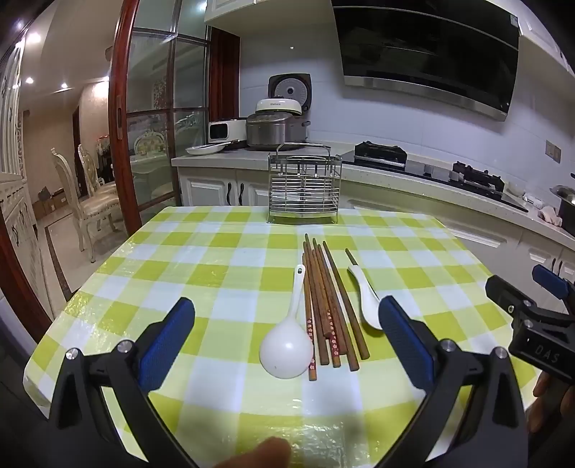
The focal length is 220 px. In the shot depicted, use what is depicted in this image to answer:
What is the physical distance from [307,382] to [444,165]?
1204 millimetres

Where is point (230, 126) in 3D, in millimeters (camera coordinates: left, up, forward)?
(291, 569, 1011)

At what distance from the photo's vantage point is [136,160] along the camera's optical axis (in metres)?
0.90

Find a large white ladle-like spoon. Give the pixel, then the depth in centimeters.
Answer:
[288,346], 20.1 centimeters

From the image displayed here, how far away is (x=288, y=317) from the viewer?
0.24 metres

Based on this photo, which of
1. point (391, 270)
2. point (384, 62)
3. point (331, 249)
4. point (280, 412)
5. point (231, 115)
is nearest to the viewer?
point (280, 412)

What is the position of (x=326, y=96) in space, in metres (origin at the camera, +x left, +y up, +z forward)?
(-0.224, 0.787, 1.050)

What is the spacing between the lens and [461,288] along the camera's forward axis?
0.29m

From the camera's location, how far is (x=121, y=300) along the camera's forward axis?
259 mm

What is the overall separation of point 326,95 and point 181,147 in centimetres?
90.4

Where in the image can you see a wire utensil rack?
(304,184)

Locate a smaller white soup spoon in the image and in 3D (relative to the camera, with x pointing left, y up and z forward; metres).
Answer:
(367,299), at (-0.105, -0.081, 0.270)

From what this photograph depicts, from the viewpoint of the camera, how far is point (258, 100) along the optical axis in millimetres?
1229

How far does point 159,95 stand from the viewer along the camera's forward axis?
2.848 feet

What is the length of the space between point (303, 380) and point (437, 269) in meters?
0.32

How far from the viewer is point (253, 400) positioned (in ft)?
0.54

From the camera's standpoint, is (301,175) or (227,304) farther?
(301,175)

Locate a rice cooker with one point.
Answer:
[277, 126]

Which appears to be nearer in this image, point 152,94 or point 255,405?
point 255,405

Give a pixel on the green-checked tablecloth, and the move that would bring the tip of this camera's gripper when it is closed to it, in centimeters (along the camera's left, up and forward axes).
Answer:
(216, 259), offset (12.2, -0.4, 23.9)

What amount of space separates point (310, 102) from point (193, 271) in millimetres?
1119

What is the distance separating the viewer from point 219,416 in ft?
0.48
